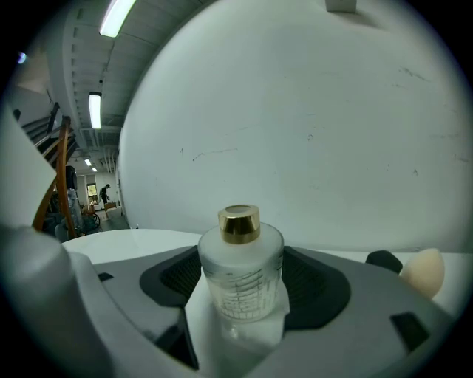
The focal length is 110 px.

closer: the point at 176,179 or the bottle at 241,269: bottle at 241,269
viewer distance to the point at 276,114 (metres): 0.16
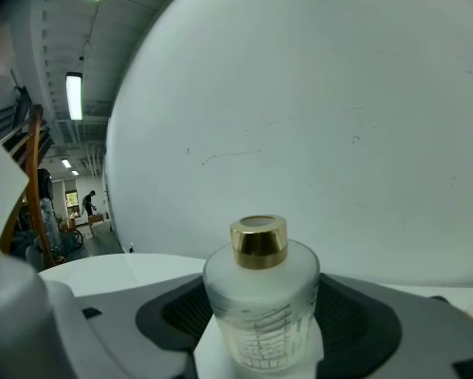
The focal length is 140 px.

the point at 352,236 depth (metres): 0.13
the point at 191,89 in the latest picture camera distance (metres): 0.31
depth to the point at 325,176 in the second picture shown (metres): 0.15
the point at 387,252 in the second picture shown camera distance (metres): 0.10
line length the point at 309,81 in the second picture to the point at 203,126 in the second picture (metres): 0.22
